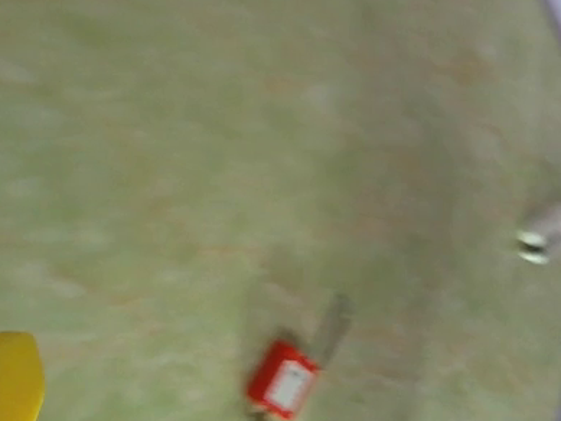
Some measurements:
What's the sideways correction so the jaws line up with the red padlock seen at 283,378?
Probably 0.028 m to the left.
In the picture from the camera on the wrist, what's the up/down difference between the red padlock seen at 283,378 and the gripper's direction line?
Roughly 0.268 m down.
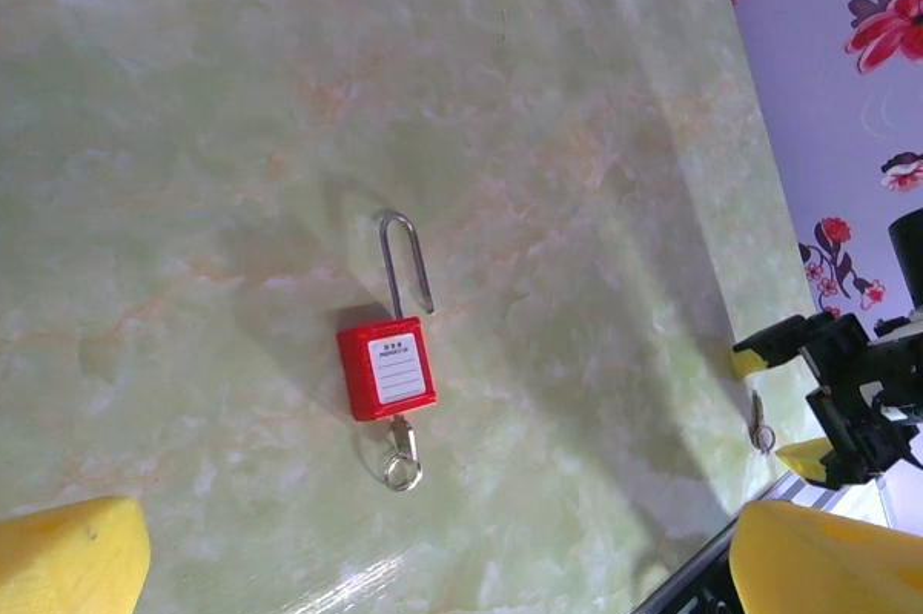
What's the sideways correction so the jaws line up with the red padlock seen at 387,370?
Probably 0.025 m to the left.
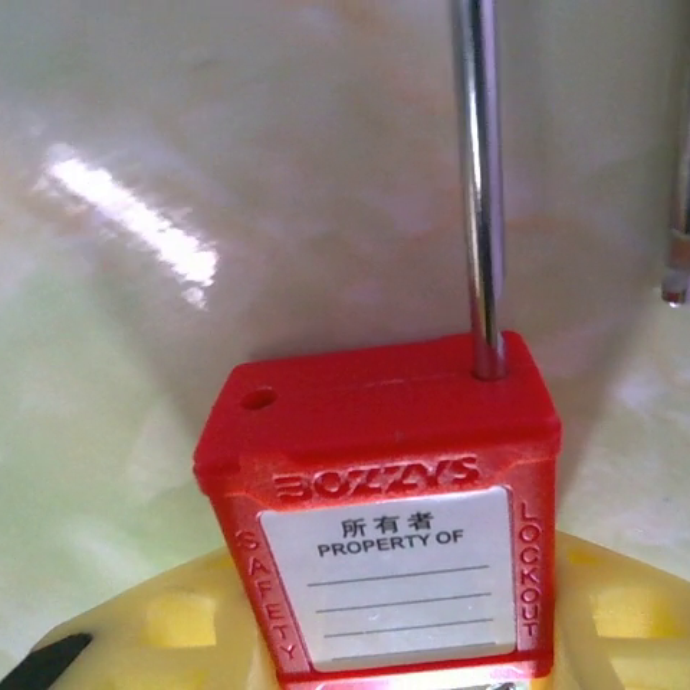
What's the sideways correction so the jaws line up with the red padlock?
Probably 0.004 m to the left.
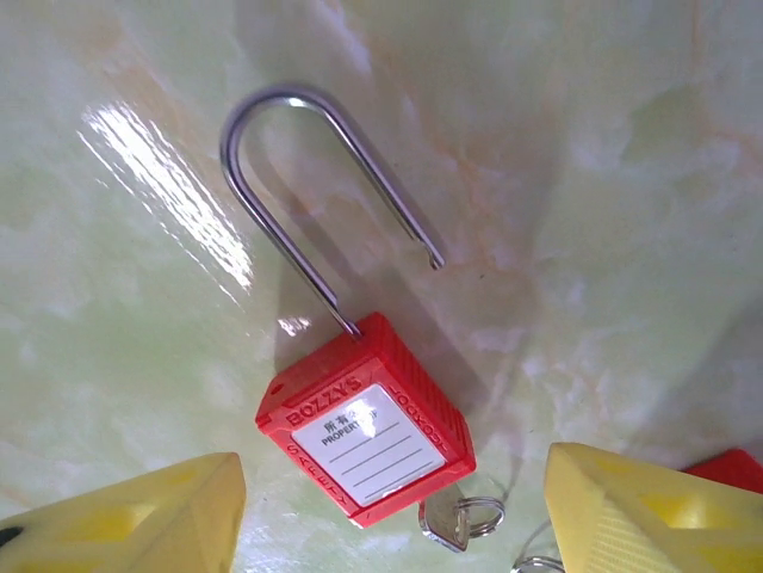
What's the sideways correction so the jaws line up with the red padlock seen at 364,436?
Probably 0.007 m to the left.
